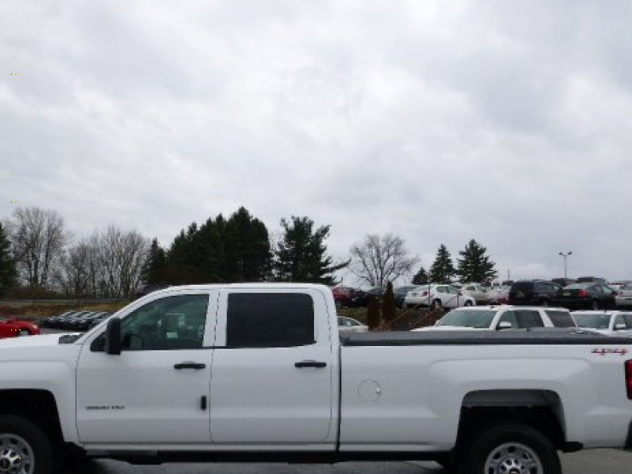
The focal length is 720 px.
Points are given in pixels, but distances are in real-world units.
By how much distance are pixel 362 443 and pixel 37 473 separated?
108 inches

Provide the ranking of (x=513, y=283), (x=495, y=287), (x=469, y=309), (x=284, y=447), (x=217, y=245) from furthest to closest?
(x=217, y=245) > (x=495, y=287) > (x=513, y=283) > (x=469, y=309) > (x=284, y=447)

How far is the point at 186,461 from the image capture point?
6.08 metres

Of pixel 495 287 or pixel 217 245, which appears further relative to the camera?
pixel 217 245

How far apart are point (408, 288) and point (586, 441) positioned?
45.8 m

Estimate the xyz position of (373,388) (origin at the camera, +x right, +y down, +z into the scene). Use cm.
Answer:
(48, 126, 606)

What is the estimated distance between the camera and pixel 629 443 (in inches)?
244

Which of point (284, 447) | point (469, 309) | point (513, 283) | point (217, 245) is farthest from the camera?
point (217, 245)

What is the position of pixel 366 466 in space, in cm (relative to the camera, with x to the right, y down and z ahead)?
(56, 256, 813)

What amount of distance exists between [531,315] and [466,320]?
1528 mm

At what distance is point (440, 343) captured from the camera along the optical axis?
620 cm

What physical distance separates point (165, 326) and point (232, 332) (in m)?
0.59

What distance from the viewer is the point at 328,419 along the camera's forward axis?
6009 mm

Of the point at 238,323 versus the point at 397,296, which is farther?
the point at 397,296

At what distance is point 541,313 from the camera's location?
58.7ft

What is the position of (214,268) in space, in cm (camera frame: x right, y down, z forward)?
(-1077, 341, 7632)

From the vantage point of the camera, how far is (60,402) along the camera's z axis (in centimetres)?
603

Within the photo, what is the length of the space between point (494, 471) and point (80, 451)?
352 centimetres

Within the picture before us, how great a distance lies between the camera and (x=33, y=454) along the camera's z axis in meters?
6.04

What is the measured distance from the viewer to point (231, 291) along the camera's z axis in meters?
6.43

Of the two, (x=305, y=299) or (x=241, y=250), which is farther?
(x=241, y=250)

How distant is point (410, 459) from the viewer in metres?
6.18

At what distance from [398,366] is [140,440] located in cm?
225
